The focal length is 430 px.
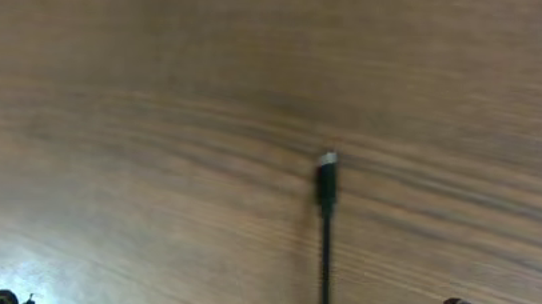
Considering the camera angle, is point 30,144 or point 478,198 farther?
point 30,144

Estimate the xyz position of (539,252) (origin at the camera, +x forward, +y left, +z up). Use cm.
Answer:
(18.1, -10.7, -4.0)

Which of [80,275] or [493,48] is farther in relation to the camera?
[80,275]

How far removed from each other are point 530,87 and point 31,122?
0.274m

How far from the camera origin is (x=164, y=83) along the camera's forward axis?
0.791ft

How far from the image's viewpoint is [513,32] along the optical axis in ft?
0.636

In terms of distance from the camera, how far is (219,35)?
0.770ft

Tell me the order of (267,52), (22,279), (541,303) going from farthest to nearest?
(22,279) → (267,52) → (541,303)

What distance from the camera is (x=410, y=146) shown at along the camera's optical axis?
200 millimetres

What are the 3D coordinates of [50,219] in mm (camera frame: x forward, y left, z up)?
(254, 136, -41)

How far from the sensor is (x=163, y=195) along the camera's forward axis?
0.765 ft

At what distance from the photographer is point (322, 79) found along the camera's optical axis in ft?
0.706

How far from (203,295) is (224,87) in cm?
10.9

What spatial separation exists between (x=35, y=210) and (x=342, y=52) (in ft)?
0.674

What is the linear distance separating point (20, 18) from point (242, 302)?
238 mm

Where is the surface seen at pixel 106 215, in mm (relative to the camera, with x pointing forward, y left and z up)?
(242, 96, -37)

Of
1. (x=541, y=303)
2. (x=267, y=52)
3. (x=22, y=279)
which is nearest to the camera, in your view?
(x=541, y=303)

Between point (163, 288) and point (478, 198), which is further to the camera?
point (163, 288)

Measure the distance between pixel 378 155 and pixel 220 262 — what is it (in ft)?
0.308

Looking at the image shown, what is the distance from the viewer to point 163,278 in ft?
0.746

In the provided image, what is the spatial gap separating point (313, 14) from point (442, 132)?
85 millimetres

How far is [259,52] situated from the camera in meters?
0.227

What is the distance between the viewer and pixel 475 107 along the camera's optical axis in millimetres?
194
